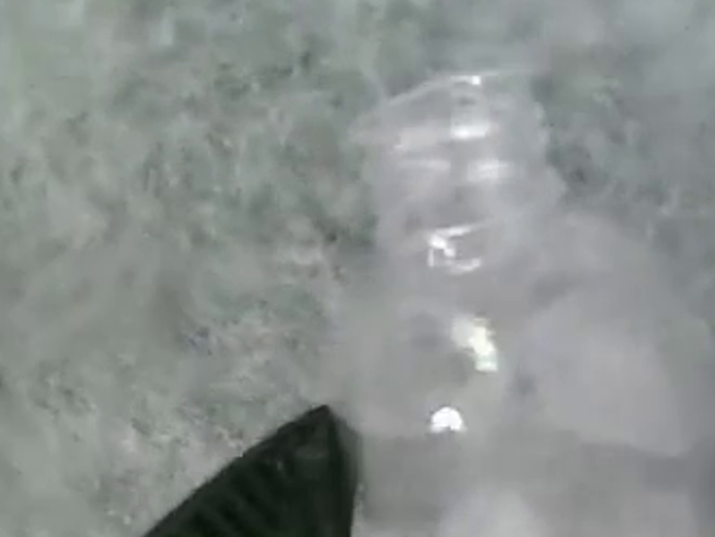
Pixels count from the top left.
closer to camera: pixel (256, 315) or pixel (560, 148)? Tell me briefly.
Pixel (560, 148).
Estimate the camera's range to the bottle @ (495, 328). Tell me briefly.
Roughly 12.3 cm.
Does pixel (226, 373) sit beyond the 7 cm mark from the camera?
yep
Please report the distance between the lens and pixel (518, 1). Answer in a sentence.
That's 11.5 cm.
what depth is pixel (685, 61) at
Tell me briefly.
11.3 cm or so.
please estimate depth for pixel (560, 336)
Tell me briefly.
About 12.2 cm from the camera.
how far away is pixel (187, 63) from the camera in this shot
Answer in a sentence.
Its depth is about 12.8 cm.
